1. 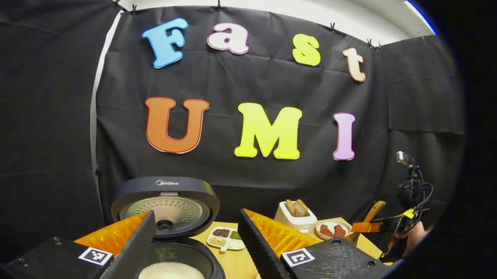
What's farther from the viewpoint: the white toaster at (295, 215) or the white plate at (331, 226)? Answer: the white plate
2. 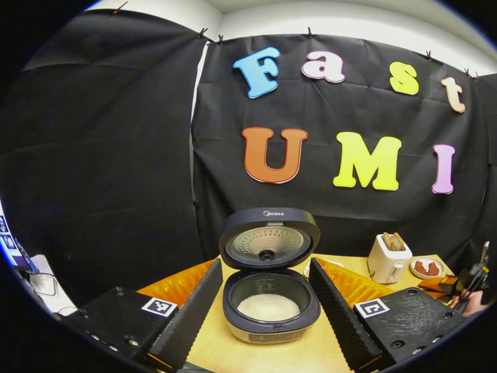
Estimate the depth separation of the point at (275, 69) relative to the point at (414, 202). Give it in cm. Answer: roughly 15.9 cm
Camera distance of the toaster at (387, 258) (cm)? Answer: roughly 46.0 cm
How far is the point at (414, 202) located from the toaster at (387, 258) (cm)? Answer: roughly 40.9 cm
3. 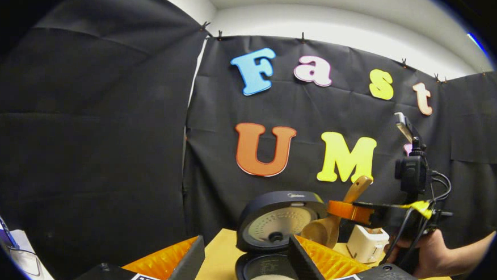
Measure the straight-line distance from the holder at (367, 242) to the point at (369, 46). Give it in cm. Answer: roughly 132.9 cm
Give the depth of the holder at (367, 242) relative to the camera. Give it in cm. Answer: roughly 48.1 cm
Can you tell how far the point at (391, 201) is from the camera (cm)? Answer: roughly 71.7 cm
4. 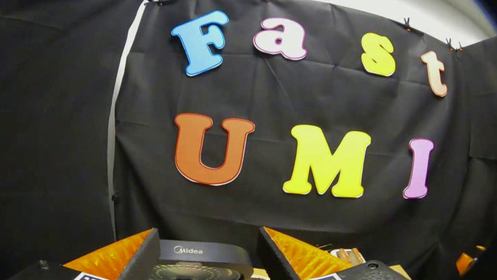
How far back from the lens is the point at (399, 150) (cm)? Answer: roughly 70.1 cm
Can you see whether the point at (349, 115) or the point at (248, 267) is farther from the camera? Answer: the point at (349, 115)
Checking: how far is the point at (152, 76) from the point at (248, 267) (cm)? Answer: roughly 87.2 cm
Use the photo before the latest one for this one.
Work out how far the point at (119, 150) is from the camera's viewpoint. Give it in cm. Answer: roughly 61.2 cm
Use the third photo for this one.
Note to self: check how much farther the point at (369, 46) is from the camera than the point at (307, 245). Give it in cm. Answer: roughly 77.4 cm
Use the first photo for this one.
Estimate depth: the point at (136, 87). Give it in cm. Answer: roughly 73.5 cm
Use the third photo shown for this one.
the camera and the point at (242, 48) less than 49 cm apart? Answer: nope
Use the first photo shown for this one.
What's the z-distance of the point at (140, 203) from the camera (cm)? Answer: roughly 26.4 cm
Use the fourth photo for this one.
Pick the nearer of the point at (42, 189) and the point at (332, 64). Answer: the point at (42, 189)
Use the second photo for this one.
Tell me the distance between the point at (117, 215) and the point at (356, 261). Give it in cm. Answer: roughly 107.1 cm
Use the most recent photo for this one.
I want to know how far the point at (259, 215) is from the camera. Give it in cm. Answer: roughly 76.4 cm
